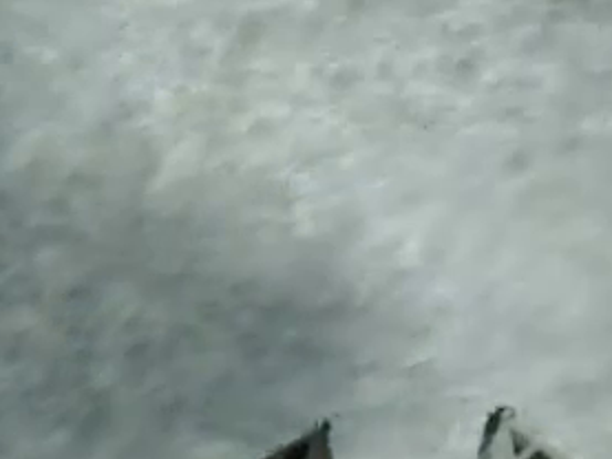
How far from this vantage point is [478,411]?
0.153 metres

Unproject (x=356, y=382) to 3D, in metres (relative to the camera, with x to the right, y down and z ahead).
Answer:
(0.008, 0.025, 0.158)

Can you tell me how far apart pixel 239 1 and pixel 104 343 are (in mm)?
61

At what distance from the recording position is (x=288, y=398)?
0.160 metres

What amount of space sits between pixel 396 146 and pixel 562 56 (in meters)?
0.030

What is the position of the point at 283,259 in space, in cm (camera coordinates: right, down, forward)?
(-0.4, 0.5, 16.3)

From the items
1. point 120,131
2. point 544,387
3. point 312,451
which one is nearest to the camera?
point 312,451

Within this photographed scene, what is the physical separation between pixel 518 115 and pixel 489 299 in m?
0.030

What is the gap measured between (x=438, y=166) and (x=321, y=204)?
0.78 inches

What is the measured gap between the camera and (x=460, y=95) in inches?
6.33

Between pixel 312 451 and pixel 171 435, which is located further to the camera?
pixel 171 435

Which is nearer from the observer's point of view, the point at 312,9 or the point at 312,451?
the point at 312,451

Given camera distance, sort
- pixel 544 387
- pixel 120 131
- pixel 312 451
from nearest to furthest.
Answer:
pixel 312 451 < pixel 544 387 < pixel 120 131

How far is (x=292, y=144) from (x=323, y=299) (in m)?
0.026

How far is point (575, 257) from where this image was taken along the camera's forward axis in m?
0.154

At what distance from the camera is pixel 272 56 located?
168 mm

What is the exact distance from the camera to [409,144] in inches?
6.35

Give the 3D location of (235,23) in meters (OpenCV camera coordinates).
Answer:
(-0.011, -0.034, 0.170)

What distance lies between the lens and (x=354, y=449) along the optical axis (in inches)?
6.16

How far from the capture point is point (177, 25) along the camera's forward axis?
172 mm

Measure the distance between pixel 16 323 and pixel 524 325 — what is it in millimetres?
85

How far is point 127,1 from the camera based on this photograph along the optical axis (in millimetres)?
175
